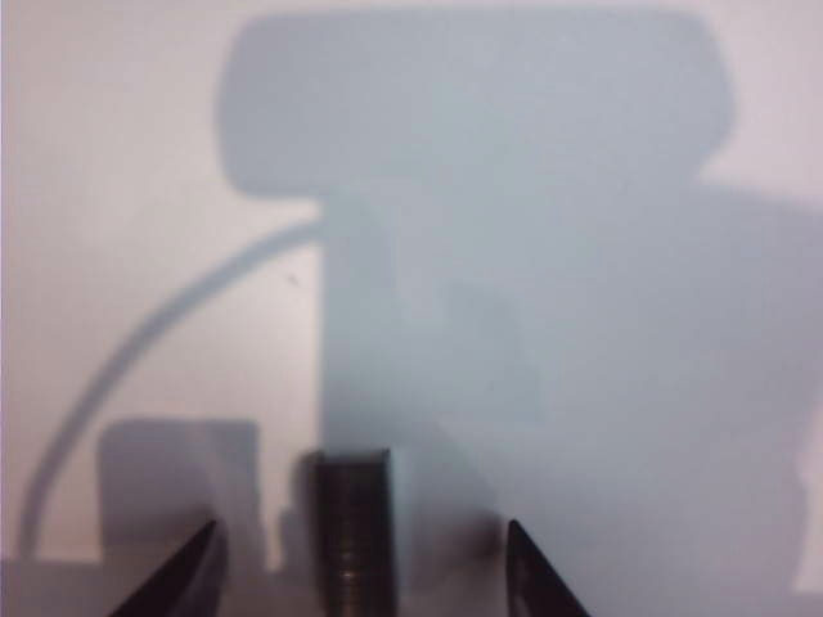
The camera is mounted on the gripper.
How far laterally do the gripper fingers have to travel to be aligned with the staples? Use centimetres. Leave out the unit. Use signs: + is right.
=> -0.2
